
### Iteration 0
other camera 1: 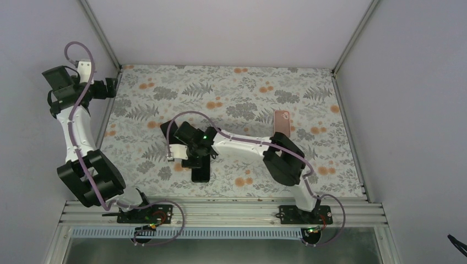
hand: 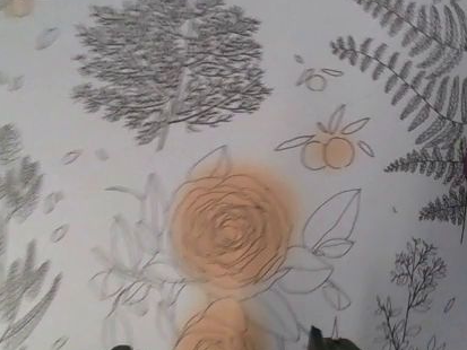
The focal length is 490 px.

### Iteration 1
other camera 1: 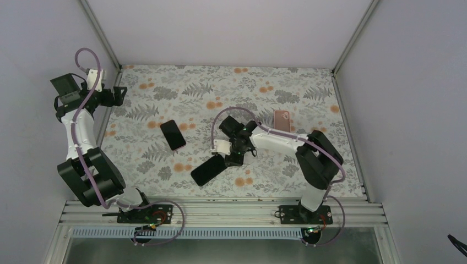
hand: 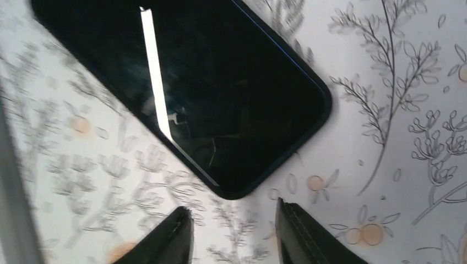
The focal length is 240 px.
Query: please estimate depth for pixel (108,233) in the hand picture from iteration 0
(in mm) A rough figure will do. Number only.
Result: 153
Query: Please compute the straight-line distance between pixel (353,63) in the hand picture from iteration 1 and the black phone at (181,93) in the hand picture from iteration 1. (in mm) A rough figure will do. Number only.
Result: 87
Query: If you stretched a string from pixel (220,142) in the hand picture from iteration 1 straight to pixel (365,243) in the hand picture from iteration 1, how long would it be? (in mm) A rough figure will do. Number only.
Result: 98
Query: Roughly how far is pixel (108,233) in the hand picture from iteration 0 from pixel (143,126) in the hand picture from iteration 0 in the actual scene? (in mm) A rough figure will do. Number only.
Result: 36
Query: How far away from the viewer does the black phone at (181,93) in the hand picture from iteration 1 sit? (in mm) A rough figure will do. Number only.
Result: 120
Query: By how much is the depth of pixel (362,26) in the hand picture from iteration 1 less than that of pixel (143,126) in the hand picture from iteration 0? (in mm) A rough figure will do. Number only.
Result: 44
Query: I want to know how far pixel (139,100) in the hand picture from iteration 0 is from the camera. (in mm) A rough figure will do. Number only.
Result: 159
